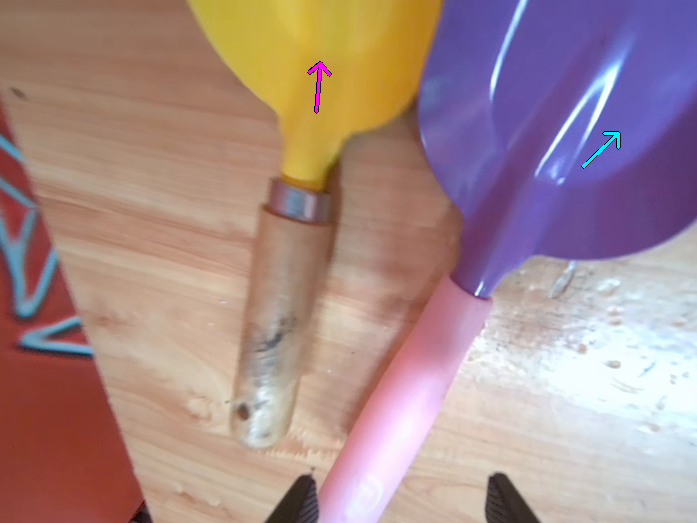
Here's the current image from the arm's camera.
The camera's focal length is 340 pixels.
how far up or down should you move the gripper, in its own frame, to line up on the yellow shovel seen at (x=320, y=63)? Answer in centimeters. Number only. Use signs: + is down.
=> -9.9
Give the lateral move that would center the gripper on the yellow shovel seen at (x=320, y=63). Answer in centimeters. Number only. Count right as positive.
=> -2.1
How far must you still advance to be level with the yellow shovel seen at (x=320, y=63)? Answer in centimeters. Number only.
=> 4.7
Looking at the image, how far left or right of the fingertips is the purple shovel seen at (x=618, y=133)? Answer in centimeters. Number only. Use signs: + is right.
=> 5.4
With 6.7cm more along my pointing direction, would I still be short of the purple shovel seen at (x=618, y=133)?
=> No
